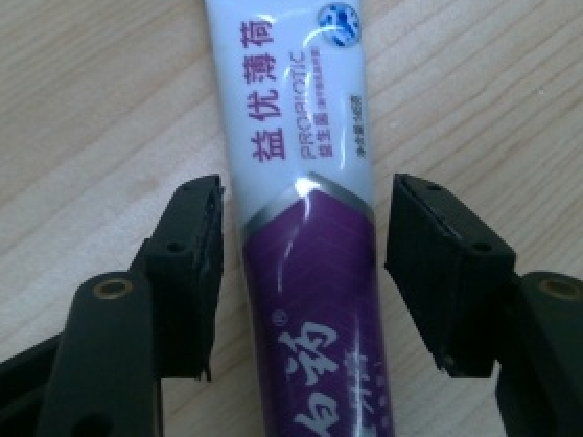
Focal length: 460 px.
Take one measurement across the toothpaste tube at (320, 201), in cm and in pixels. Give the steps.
True span ≈ 2.8 cm
Edges: (237, 207), (370, 199)
Span in the image = √((370 − 237)² + (207 − 199)²) = 133 px
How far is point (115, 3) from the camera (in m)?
0.134
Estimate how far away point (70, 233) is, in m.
0.128
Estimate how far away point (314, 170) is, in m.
0.093
